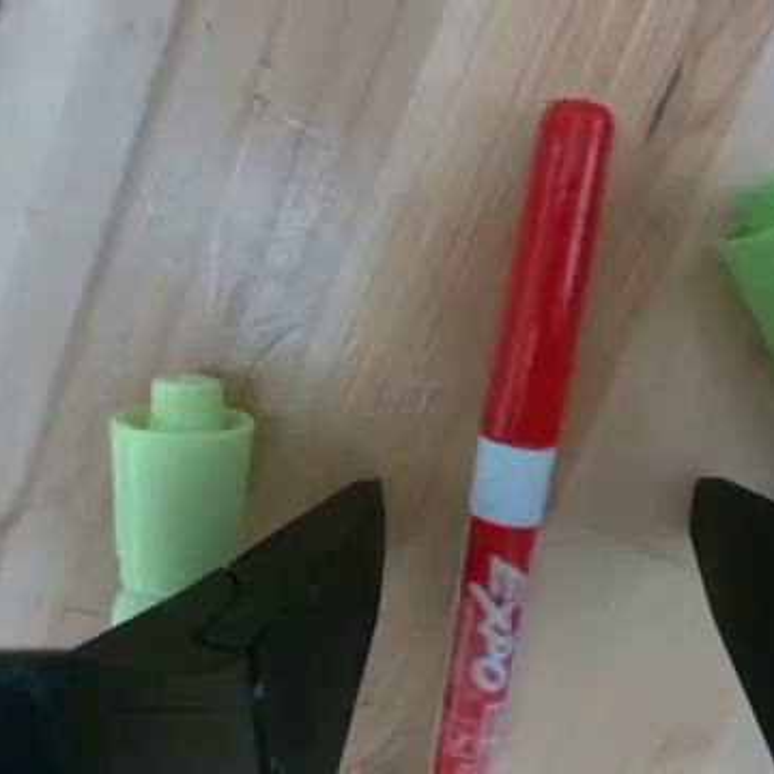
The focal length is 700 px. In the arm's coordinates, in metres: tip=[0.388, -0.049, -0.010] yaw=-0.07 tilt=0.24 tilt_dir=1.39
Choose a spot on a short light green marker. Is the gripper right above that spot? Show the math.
Short light green marker: pixel (179, 484)
Spot straight below the gripper: (546, 515)
Error right in the picture ≈ -0.050 m
Error up in the picture ≈ 0.010 m
Picture right, in the arm's axes = (cos(yaw), sin(yaw)) = (cos(-0.07), sin(-0.07)) = (0.998, -0.070)
Picture up, in the arm's axes = (-sin(yaw), cos(yaw)) = (0.070, 0.998)
Move = error right × picture right + error up × picture up = -0.050 × (0.998, -0.070) + 0.010 × (0.070, 0.998) = (-0.049, 0.013) m
New position = tip + move = (0.388, -0.049) + (-0.049, 0.013) = (0.339, -0.036) m
Length of the move = √((-0.049)² + 0.013²) = 0.051 m
Lined up (within 0.02 m)? 0.051 ≥ 0.02, so no
